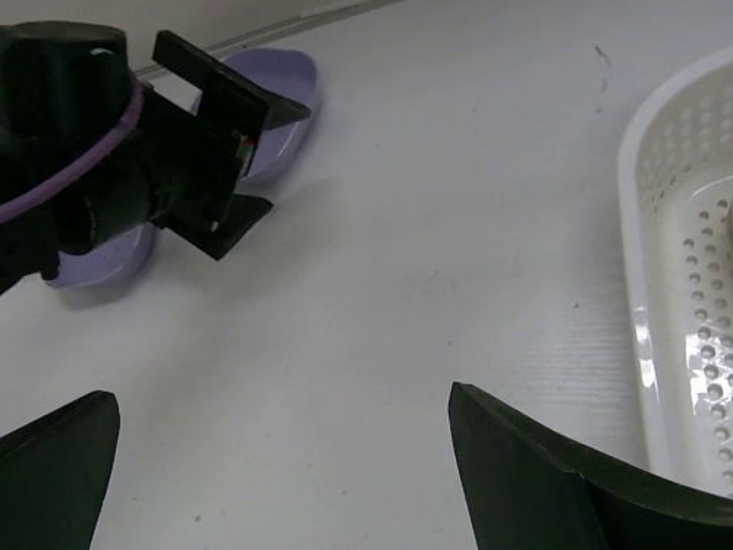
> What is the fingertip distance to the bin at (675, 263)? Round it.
13 inches
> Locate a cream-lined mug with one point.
not in this picture
